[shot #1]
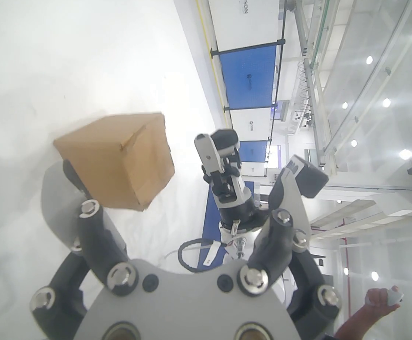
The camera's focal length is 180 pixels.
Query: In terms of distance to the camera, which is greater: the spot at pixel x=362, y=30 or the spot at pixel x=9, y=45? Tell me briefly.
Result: the spot at pixel x=362, y=30
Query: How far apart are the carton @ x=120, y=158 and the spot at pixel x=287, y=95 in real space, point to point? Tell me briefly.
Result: Around 7.02 m.
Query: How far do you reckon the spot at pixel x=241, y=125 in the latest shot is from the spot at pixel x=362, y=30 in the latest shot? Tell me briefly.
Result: ~3.83 m
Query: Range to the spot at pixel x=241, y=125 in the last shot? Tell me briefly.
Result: About 4.85 m.
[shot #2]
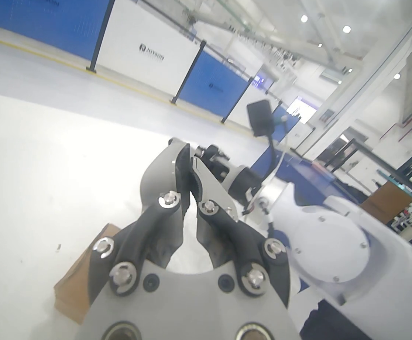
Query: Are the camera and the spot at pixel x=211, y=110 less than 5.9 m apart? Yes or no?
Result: Yes.
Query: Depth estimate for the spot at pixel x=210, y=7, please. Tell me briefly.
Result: Looks like 4.75 m.
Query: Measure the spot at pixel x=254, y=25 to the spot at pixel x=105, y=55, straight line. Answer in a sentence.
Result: I get 5.26 m.
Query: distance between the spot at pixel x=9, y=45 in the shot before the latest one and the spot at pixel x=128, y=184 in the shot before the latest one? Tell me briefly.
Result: Best guess: 0.15 m.
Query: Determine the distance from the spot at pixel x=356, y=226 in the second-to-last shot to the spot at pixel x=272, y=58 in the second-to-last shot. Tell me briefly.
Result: About 6.27 m.
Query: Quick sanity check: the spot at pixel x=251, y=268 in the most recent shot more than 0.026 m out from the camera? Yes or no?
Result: Yes.
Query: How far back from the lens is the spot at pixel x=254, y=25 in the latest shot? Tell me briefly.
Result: 5.45 m or so.
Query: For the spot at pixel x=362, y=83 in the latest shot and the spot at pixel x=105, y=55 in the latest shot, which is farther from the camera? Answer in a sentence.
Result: The more distant is the spot at pixel x=362, y=83 in the latest shot.
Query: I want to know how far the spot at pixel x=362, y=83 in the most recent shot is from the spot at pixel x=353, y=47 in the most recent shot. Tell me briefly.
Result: 1.34 m
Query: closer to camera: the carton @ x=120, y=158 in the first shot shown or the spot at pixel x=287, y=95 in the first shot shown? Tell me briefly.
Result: The carton @ x=120, y=158 in the first shot shown.
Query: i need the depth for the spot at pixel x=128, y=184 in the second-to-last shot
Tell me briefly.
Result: About 0.15 m from the camera.
